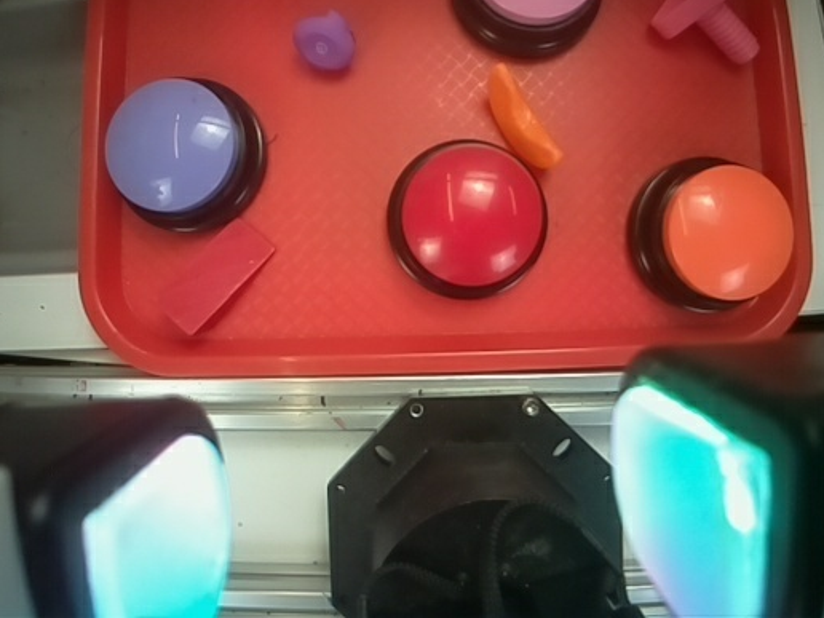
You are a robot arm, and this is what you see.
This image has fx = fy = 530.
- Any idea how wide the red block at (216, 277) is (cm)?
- 3.0 cm
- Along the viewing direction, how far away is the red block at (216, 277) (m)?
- 0.290 m
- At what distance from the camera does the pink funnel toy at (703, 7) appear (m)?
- 0.275 m
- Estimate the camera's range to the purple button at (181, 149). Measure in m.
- 0.267 m
